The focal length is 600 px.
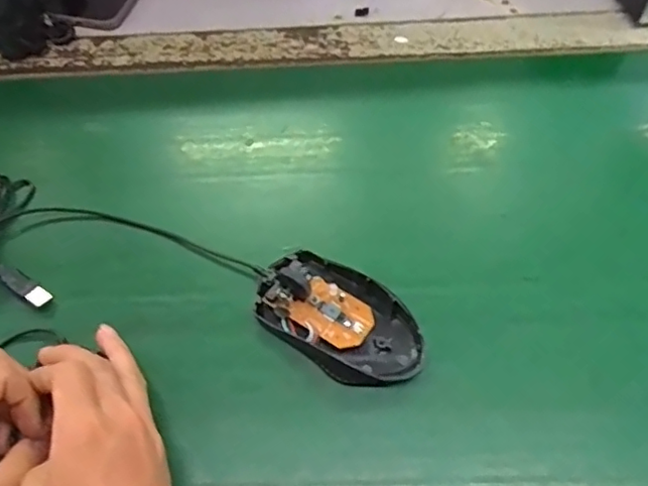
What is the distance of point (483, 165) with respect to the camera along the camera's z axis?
24.66 inches

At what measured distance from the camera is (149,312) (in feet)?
1.32

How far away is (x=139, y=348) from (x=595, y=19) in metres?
0.48

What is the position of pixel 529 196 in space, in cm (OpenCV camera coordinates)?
(21.9, -5.0, 65.6)

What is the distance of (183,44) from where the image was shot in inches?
22.02

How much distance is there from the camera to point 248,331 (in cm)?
38.8

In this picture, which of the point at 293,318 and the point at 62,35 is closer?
the point at 293,318

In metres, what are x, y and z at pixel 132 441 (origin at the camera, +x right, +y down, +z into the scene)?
(-0.096, 0.099, 0.298)

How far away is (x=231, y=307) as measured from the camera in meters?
0.41

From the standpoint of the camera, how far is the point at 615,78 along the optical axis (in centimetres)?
57.8

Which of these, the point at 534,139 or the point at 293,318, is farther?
the point at 534,139

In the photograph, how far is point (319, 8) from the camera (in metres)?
0.60

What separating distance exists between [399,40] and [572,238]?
29.7 centimetres

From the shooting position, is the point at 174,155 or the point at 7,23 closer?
the point at 174,155

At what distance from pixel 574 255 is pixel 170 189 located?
0.45 metres

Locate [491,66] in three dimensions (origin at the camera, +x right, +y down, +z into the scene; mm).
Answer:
(150, -159, 551)

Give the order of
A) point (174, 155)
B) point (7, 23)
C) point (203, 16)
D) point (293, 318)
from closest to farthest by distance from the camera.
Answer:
point (293, 318) → point (174, 155) → point (7, 23) → point (203, 16)

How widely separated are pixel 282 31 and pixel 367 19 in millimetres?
80

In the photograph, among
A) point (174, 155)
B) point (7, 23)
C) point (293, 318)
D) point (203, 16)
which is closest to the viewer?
point (293, 318)

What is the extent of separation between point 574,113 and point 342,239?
0.26m

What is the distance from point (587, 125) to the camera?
23.96 inches

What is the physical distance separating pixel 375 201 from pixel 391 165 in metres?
0.04

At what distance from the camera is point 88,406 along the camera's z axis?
0.998ft
